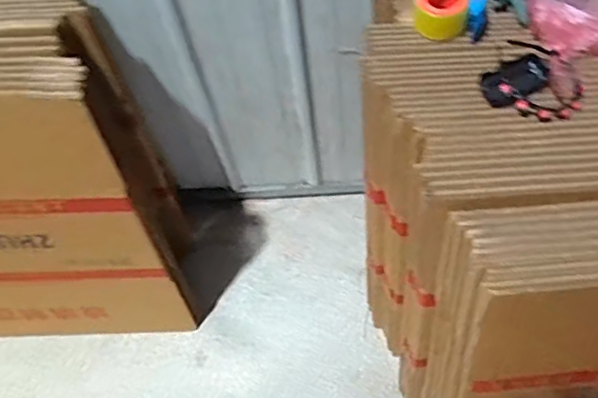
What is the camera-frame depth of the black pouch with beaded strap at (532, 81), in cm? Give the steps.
Edge pixels: (479, 75), (580, 105)
Actual size across the view ≈ 16.7 cm
Size in the image = √((580 - 479)² + (105 - 75)²) = 105 px
Focal length ≈ 550 px
Depth = focal length × actual size / size in the image = 550 × 16.7 / 105 = 87.5 cm
